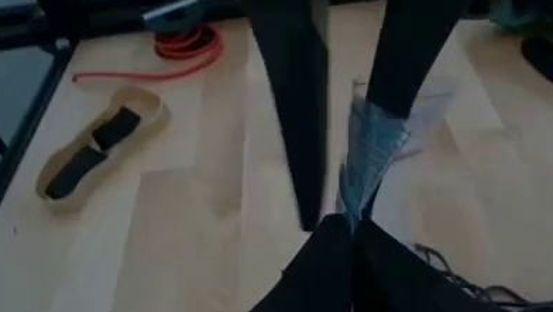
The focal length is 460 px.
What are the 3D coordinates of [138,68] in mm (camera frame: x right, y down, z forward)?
(-147, -94, 499)

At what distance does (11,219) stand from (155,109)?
5.80 inches

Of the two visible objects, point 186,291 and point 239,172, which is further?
point 239,172

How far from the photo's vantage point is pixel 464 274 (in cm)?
28.3

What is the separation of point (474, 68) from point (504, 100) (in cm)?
5.1

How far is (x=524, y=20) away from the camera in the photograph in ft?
1.394

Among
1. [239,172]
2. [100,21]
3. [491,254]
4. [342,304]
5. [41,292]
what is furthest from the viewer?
[100,21]

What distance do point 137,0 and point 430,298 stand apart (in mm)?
570

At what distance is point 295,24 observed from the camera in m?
0.108

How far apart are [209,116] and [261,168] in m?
0.087

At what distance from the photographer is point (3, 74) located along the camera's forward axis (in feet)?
1.801

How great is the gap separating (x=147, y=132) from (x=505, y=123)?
0.308 meters

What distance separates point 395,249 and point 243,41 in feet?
1.478

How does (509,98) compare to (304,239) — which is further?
(509,98)

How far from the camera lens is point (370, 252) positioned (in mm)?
82

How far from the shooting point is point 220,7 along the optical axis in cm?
53.2

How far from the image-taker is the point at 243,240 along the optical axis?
1.071ft

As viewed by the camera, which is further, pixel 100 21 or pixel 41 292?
pixel 100 21

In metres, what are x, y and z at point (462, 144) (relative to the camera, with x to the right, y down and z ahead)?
(0.148, -0.009, 0.358)

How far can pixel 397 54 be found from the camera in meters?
0.105

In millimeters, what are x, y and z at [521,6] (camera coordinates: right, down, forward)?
(232, -142, 422)

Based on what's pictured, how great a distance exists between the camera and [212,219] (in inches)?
13.54

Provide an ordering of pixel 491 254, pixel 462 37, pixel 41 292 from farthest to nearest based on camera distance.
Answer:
pixel 462 37 > pixel 41 292 > pixel 491 254
